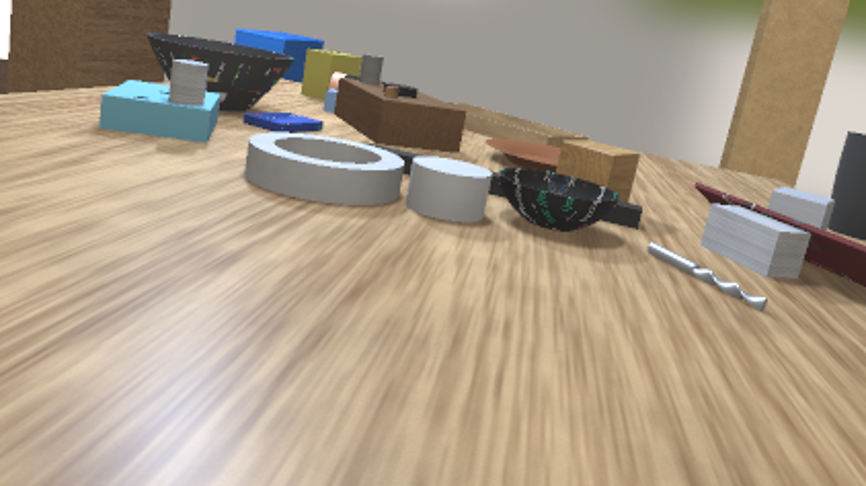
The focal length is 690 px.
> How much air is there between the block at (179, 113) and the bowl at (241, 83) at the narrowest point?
Roughly 4.1 centimeters.
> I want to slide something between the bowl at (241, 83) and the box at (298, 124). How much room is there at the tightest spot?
Roughly 3.2 centimeters.
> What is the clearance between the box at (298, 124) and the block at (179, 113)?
Roughly 2.5 centimeters.
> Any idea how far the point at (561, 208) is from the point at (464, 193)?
Roughly 6.5 centimeters.
